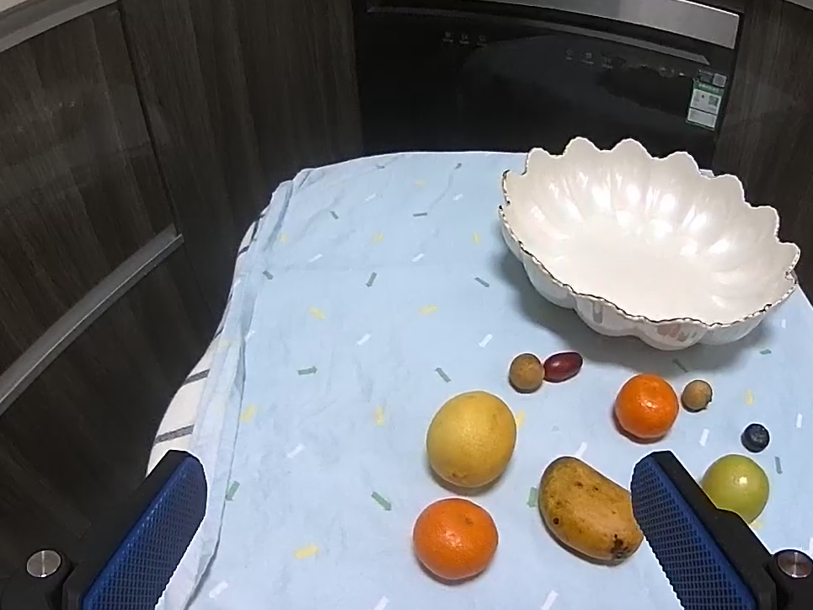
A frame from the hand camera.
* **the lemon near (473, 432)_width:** 51 mm
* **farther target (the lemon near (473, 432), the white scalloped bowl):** The white scalloped bowl
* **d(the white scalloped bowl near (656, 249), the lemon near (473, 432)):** 310 mm
